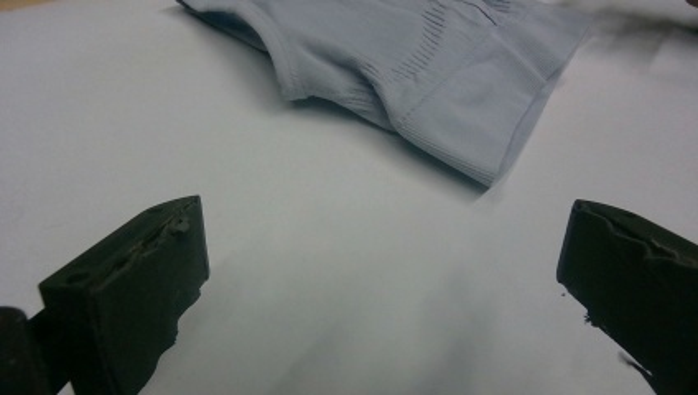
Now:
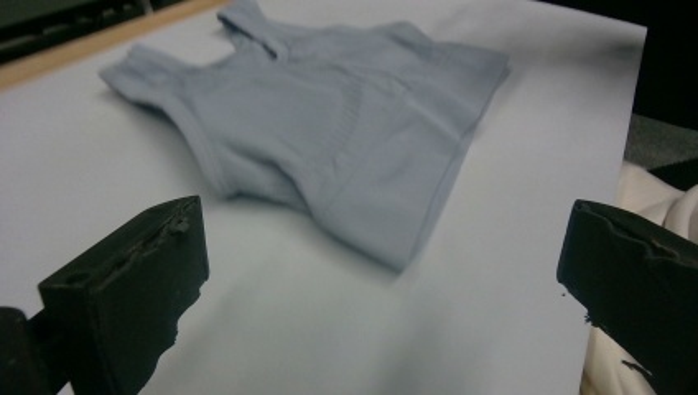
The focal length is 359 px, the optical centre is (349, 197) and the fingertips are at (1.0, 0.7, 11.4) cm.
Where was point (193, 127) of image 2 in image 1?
[269, 26]
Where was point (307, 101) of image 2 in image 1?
[386, 19]
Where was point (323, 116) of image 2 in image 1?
[403, 33]
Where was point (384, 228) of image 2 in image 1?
[467, 145]
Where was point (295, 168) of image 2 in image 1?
[374, 75]
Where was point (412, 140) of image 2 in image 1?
[496, 71]
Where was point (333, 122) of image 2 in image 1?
[414, 41]
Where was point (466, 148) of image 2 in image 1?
[549, 93]
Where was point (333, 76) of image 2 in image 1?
[414, 0]
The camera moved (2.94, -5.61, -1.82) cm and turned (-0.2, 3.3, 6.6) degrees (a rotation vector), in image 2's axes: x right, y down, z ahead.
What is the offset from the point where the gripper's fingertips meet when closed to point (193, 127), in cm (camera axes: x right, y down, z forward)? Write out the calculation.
Match in image 1: (269, 26)
Lens distortion: small
Corrected for the turn = (269, 26) rotated by (0.2, -3.3, -6.6) degrees = (227, 33)
Disparity in y = 33 − 127 = -94 px
Pixels from centre = 33 − 197 = -164 px
Depth = (focal length × move down − pixels from centre × move ahead) / disparity = (359 × (-5.61) − (-164) × (-1.82)) / (-94) = (-2013.99 − 298.48) / (-94) = -2312.47 / (-94) = 24.6 cm
Right of the camera ≈ -10.8 cm
Down from the camera ≈ -4.9 cm
From the fingertips = (right, down, depth) − fingertips = (-10.8, -4.9, 24.6) − (1.0, 0.7, 11.4) = (-11.8, -5.6, 13.2) cm
If I closed now, would that point be between the fingertips? no
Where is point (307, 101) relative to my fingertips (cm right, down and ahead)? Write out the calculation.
Match in image 1: (386, 19)
Lens distortion: small
Corrected for the turn = (386, 19) rotated by (0.2, -3.3, -6.6) degrees = (345, 16)
Disparity in y = 16 − 101 = -85 px
Pixels from centre = 16 − 197 = -181 px
Depth = (focal length × move down − pixels from centre × move ahead) / disparity = (359 × (-5.61) − (-181) × (-1.82)) / (-85) = (-2013.99 − 329.42) / (-85) = -2343.41 / (-85) = 27.6 cm
Right of the camera = (x − centre x) × depth / focal length = (307 − 349) × 27.6 / 359 = -3.2 cm
Down from the camera = (y − centre y) × depth / focal length = (101 − 197) × 27.6 / 359 = -7.4 cm
From the fingertips = (right, down, depth) − fingertips = (-3.2, -7.4, 27.6) − (1.0, 0.7, 11.4) = (-4.2, -8.1, 16.2) cm
If I closed now, would that point be between the fingertips? no
